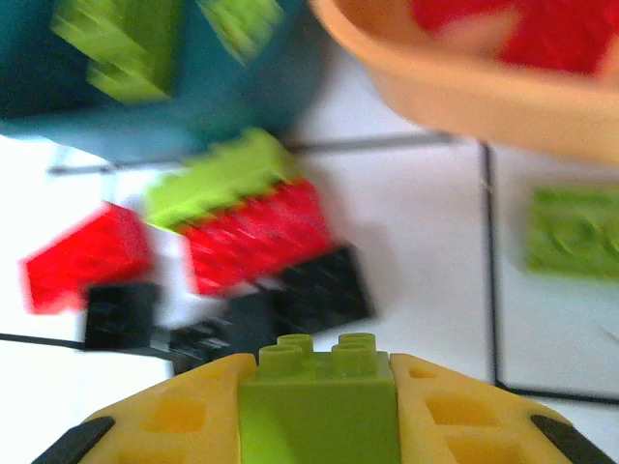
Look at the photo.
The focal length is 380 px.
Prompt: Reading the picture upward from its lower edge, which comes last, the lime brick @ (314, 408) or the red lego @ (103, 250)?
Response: the red lego

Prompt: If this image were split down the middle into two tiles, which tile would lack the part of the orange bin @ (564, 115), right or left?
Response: left

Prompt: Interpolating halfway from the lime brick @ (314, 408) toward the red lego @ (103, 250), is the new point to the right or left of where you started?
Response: left

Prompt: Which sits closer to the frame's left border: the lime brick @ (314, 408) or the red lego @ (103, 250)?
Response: the red lego

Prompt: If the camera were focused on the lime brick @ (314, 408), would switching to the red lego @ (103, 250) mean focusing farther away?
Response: yes

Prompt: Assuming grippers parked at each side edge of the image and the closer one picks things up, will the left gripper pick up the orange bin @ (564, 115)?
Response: no

